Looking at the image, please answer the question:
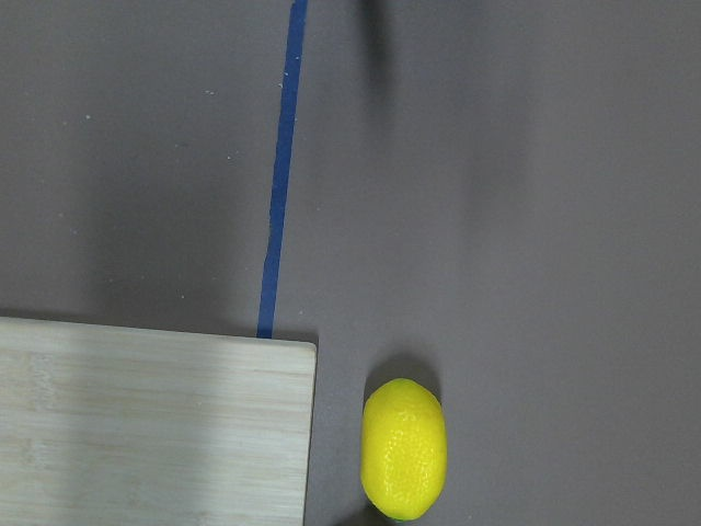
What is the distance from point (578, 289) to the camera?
0.334 meters

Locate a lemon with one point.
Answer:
(405, 448)

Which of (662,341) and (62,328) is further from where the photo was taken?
(662,341)

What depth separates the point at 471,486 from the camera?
1.124ft

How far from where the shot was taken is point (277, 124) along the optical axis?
0.321 metres

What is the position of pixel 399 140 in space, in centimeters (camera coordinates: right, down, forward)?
(3.0, -7.7, 32.4)

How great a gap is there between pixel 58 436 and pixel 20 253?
0.119 metres

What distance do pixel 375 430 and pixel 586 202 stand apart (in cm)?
19.9

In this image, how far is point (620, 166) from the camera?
32.8 cm

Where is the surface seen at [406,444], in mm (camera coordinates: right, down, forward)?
(32, 106, 295)

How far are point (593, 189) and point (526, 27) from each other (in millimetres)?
111

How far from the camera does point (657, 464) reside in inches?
13.56

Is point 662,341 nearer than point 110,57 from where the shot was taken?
No

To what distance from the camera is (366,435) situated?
0.308 m

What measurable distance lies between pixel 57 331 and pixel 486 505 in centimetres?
30.3

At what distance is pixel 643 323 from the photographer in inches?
13.28

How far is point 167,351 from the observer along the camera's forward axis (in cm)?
31.8
